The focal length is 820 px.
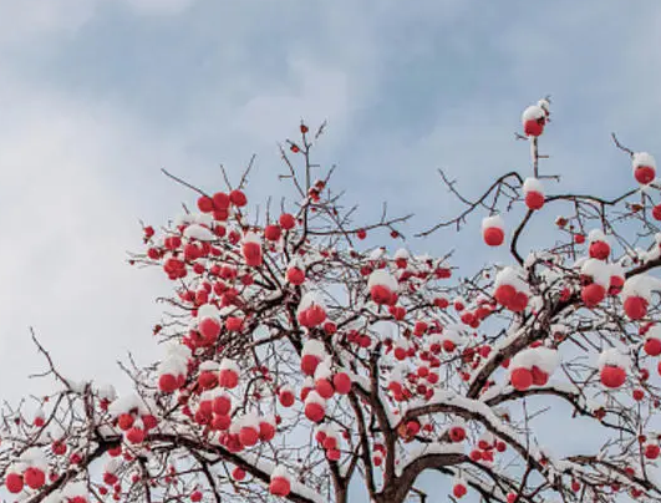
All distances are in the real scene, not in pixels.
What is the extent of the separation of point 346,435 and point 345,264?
159 cm

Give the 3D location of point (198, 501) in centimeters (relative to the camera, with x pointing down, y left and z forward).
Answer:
(220, 117, 708)

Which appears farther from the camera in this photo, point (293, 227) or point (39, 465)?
point (293, 227)

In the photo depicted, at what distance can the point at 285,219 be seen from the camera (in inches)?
243

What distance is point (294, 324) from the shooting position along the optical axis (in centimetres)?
685

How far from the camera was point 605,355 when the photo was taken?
4.10 meters

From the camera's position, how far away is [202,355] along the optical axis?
18.1ft

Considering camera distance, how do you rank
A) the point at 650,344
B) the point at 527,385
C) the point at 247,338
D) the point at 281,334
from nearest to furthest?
the point at 527,385 < the point at 650,344 < the point at 247,338 < the point at 281,334

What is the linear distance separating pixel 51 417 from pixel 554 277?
11.4ft

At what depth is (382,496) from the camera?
6.69 meters

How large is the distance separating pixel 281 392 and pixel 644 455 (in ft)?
7.90

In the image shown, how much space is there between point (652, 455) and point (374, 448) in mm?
3044

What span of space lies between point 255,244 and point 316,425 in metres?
1.17

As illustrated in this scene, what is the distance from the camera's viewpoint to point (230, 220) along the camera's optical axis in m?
5.88

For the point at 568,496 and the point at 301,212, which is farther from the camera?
the point at 301,212

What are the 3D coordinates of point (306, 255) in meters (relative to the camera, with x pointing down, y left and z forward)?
(0.04, 0.18, 6.50)

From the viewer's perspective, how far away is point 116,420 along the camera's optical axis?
523 cm

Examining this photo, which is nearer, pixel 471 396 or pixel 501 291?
pixel 501 291

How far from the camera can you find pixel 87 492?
16.3 ft

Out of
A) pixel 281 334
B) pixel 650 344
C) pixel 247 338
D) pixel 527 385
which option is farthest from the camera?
pixel 281 334

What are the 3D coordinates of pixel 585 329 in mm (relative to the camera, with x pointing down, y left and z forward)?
(588, -1933, 6077)

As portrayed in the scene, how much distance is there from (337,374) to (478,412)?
148cm

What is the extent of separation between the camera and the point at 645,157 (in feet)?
16.0
